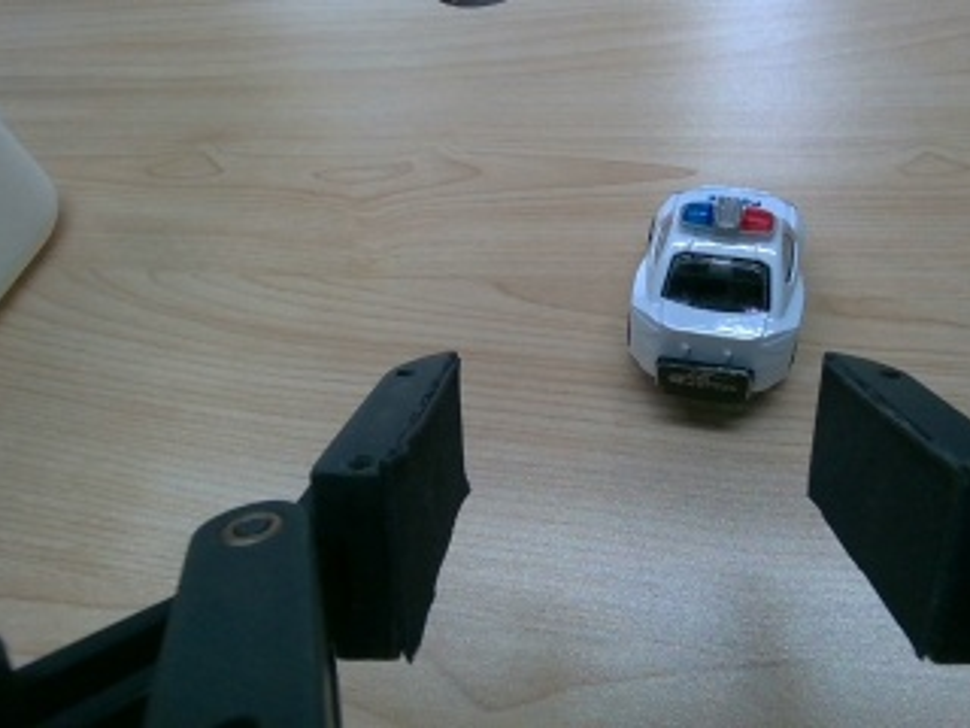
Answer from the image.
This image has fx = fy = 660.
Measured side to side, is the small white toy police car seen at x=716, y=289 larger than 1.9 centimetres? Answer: yes
